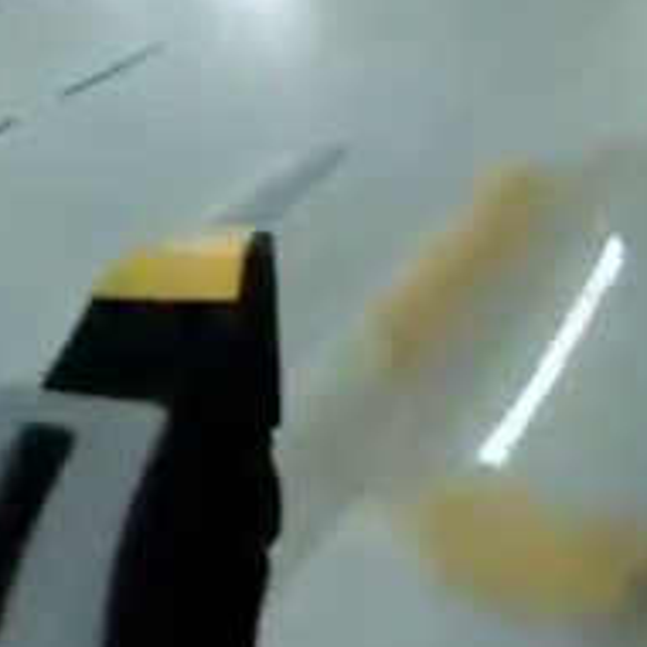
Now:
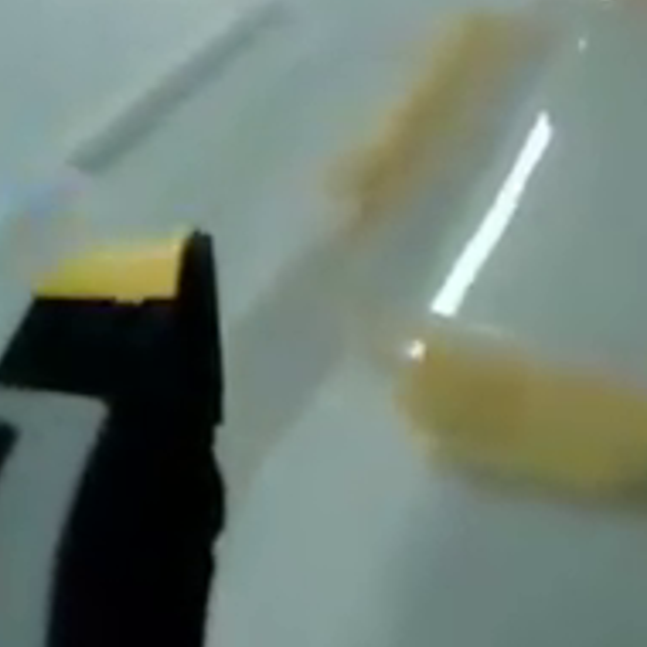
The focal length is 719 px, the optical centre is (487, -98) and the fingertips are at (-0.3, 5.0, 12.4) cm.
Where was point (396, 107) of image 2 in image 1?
[446, 254]
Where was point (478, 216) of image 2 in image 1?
[516, 368]
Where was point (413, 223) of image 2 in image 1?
[450, 374]
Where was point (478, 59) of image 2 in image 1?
[531, 214]
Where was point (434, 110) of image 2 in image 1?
[481, 263]
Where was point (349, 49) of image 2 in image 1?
[407, 195]
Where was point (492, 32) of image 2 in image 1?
[547, 186]
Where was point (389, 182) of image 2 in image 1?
[424, 329]
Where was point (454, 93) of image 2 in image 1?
[504, 248]
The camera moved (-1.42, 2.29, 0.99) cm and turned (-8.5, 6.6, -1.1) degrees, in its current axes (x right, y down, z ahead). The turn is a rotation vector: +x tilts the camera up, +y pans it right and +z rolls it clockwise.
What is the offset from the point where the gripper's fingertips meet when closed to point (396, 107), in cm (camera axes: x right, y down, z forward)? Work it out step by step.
Same point in image 1: (446, 254)
Lens distortion: significant, but it mostly cancels in the depth
Without the rotation = (446, 254) rotated by (8.5, -6.6, 1.1) degrees = (361, 132)
Shift in x = 361 - 396 = -35 px
Pixels from centre = 361 - 487 = -126 px
Depth = (focal length * move right - pixels from centre * move ahead) / shift = (719 * (-1.42) - (-126) * 0.99) / (-35) = (-1020.98 - (-124.74)) / (-35) = -896.24 / (-35) = 25.6 cm
Right of the camera ≈ -3.4 cm
Down from the camera ≈ 7.6 cm
From the fingertips = (right, down, depth) - fingertips = (-3.4, 7.6, 25.6) - (-0.3, 5.0, 12.4) = (-3.1, 2.6, 13.2) cm
Is that point where the fingertips would close? no
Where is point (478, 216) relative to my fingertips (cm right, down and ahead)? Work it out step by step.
Same point in image 1: (516, 368)
Lens distortion: too large to triangulate
Estimated depth ≈ 21.0 cm
Right of the camera ≈ -0.3 cm
Down from the camera ≈ 9.8 cm
From the fingertips = (right, down, depth) - fingertips = (-0.3, 9.8, 21.0) - (-0.3, 5.0, 12.4) = (0.0, 4.8, 8.6) cm
Is that point where the fingertips would close? no
